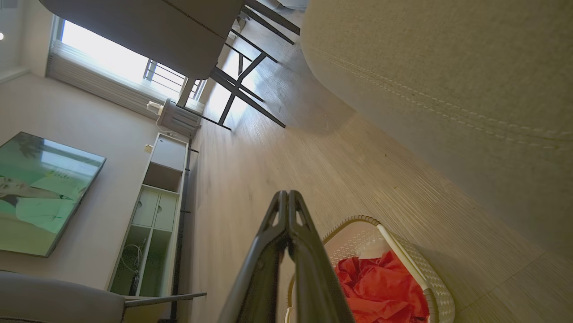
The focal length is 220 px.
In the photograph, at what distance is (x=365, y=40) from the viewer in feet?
0.80

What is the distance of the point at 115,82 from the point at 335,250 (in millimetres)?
3866

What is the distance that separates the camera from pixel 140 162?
2640 millimetres

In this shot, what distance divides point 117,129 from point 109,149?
1.520 feet

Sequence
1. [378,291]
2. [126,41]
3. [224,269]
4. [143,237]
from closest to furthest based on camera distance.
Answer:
[378,291] < [126,41] < [224,269] < [143,237]

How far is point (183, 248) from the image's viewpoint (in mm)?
1980

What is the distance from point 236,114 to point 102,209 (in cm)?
150.7

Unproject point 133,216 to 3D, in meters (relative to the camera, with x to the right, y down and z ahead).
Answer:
(-1.136, 0.421, 1.626)

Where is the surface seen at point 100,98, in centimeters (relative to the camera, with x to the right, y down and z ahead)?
(-271.1, -89.0, 316.6)

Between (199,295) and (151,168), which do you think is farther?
(151,168)

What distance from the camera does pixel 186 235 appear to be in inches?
80.81

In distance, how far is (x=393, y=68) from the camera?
21.4cm

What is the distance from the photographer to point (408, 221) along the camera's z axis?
0.48m

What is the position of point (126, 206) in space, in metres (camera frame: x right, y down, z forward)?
(-1.548, 0.455, 2.110)

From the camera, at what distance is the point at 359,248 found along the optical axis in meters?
0.46

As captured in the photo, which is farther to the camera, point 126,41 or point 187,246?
point 187,246

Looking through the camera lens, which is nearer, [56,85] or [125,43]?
[125,43]

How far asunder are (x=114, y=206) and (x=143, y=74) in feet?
7.16

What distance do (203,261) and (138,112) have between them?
2.95 meters

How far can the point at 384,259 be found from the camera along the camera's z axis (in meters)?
0.44

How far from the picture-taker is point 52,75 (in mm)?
2869

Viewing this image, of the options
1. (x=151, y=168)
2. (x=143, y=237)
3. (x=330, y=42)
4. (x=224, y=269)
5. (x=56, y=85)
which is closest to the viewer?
(x=330, y=42)

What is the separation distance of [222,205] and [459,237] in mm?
1342
